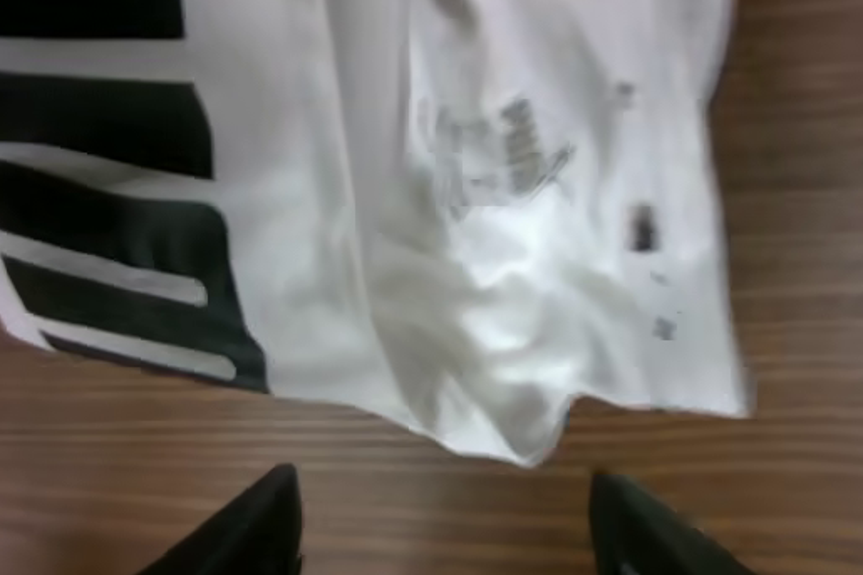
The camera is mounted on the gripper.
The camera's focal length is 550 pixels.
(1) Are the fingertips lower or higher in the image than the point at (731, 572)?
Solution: higher
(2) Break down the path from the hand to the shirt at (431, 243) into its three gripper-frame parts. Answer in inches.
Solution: 0.3 in to the left / 0.7 in up / 3.1 in forward
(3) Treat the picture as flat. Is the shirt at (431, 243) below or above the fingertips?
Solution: above
